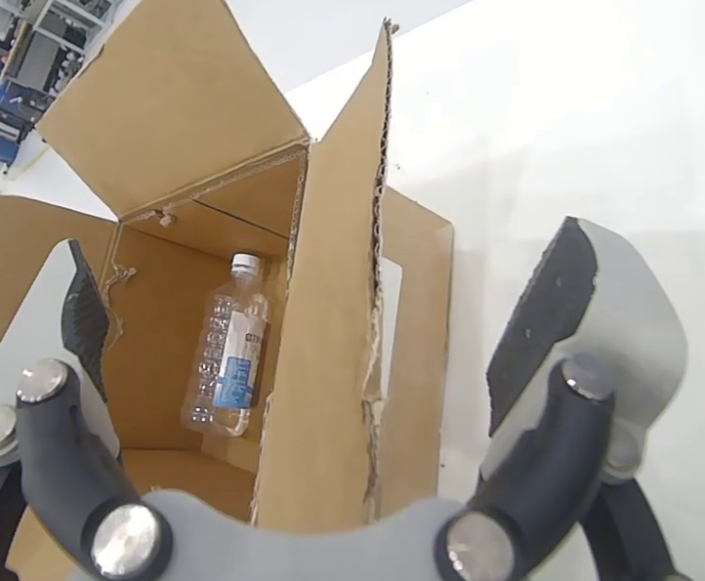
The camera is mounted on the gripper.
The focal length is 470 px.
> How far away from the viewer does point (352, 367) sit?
Around 15.9 centimetres.
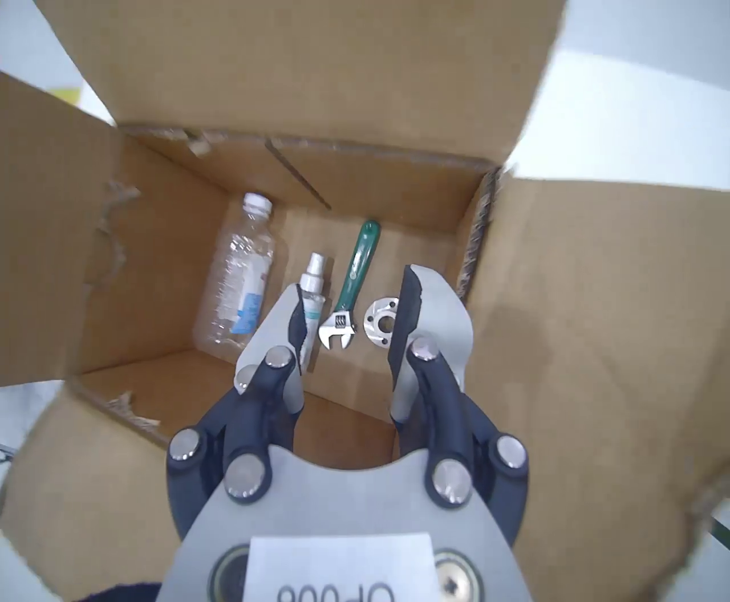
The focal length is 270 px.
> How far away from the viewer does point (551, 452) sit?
Around 11.4 centimetres.
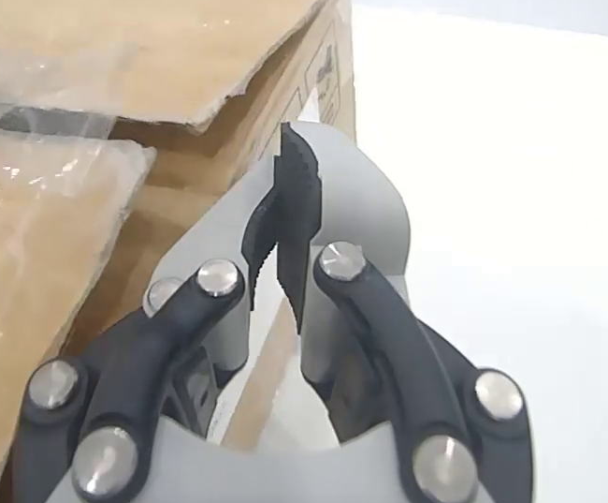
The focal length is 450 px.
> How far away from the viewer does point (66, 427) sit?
Around 6.9 centimetres.
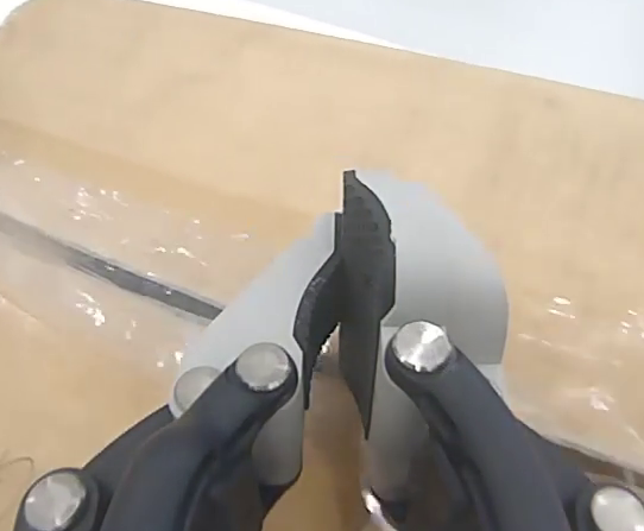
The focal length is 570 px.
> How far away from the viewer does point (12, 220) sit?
Around 18.4 centimetres.
